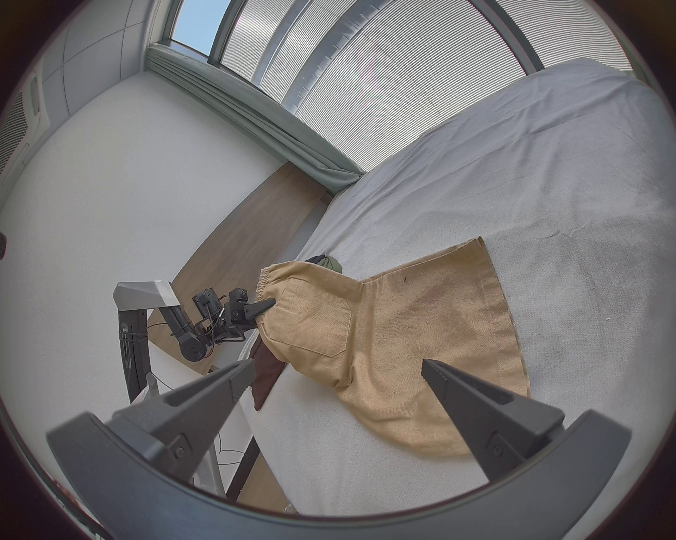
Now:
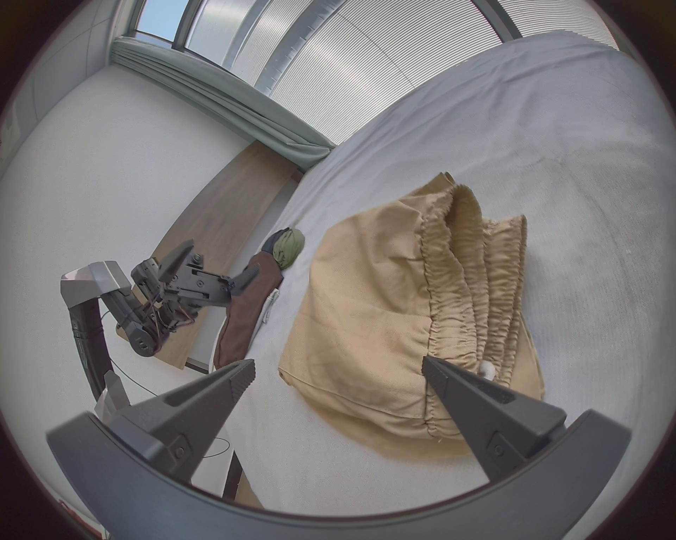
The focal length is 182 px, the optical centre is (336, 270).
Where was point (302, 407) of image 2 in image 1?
[349, 421]
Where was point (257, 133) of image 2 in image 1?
[290, 155]
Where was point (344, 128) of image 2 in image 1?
[373, 155]
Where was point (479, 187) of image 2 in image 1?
[504, 253]
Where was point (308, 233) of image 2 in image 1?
[345, 264]
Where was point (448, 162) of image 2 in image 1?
[480, 222]
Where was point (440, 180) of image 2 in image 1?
[473, 245]
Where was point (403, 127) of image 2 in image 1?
[436, 169]
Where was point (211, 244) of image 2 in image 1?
[243, 259]
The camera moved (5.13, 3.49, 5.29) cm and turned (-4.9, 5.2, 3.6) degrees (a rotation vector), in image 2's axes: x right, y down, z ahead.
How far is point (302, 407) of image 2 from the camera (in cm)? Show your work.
Same point in image 1: (349, 421)
Lens distortion: too large to triangulate
Estimated depth ≈ 18.4 cm
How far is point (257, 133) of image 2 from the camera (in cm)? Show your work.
Same point in image 1: (290, 155)
Lens distortion: too large to triangulate
Estimated depth ≈ 99.8 cm
